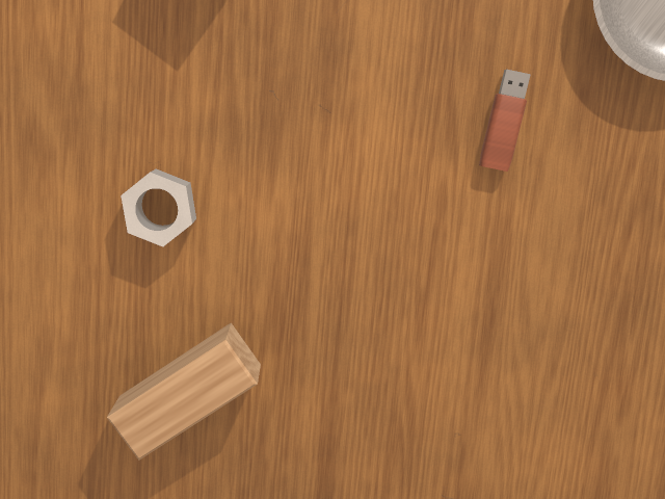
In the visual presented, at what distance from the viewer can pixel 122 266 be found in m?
0.429

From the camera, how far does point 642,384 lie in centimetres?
44.9

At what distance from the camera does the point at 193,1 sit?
0.406m

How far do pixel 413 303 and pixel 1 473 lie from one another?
239 millimetres

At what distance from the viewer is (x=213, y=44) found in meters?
0.410

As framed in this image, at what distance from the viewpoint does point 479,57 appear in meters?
0.416

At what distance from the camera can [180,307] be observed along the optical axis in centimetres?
43.4

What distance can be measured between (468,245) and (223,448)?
0.548ft

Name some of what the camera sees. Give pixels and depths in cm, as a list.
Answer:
- block [185,391]: 40.8 cm
- nut [140,220]: 41.1 cm
- plug [505,121]: 41.3 cm

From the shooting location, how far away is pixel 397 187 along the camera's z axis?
1.397ft

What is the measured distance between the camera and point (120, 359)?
17.24 inches

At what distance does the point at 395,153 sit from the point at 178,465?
0.659 feet

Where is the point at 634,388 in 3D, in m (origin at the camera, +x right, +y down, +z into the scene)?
(0.157, 0.072, 0.450)

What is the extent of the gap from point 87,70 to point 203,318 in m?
0.137

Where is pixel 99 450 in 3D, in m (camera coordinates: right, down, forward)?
(-0.125, 0.108, 0.447)
